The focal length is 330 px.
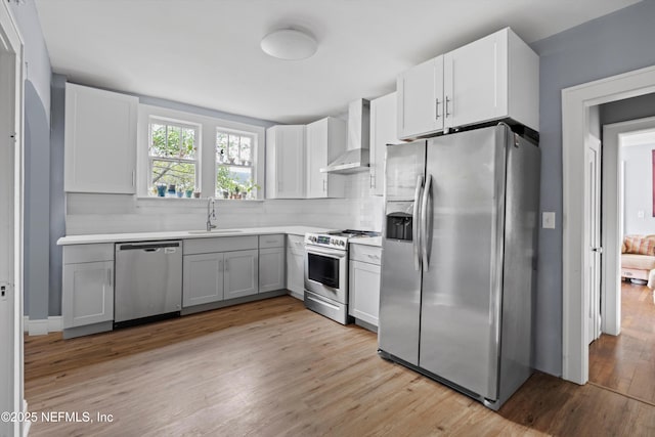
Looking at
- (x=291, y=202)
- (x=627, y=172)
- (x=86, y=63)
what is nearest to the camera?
(x=86, y=63)

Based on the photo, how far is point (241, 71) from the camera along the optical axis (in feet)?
10.5

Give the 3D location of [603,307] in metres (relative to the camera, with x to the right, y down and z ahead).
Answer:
(2.76, 0.89, 3.25)

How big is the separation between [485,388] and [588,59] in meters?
2.35

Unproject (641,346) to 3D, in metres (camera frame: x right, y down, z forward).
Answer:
(2.83, 1.15, 2.93)

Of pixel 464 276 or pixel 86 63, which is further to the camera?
pixel 86 63

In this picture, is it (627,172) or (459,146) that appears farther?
(627,172)

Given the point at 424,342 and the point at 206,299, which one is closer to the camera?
the point at 424,342

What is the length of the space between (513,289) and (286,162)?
11.4ft

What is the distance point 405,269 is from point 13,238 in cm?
230

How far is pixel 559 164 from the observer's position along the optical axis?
94.9 inches

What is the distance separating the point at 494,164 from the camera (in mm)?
2002

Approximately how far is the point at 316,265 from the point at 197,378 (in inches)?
70.3

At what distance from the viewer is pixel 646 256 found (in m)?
5.40

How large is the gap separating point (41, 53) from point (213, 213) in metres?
2.35

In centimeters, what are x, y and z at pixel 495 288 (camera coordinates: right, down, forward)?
(104, 43, 200)

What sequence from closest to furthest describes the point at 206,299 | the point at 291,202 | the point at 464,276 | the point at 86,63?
the point at 464,276 < the point at 86,63 < the point at 206,299 < the point at 291,202

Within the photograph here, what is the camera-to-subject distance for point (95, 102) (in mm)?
3359

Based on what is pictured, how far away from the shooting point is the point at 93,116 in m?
3.36

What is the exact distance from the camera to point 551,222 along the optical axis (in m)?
2.45

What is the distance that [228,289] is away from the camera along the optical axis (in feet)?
13.0

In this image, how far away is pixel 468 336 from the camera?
212cm

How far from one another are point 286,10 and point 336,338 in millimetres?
2736
